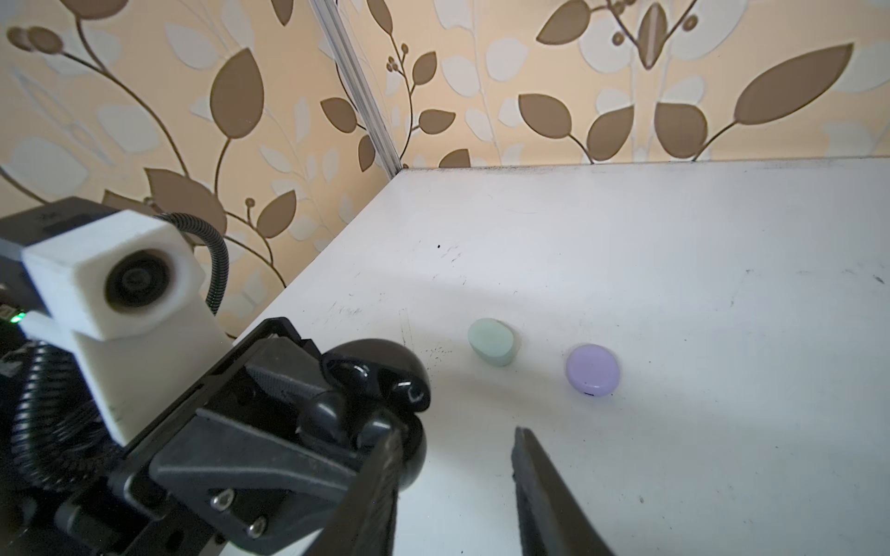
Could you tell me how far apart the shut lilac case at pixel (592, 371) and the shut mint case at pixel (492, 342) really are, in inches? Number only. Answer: 4.2
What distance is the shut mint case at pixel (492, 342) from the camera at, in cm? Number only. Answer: 35.5
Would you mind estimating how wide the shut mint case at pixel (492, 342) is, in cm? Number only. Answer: 6.1
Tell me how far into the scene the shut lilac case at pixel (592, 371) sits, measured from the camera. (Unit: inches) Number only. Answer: 12.1
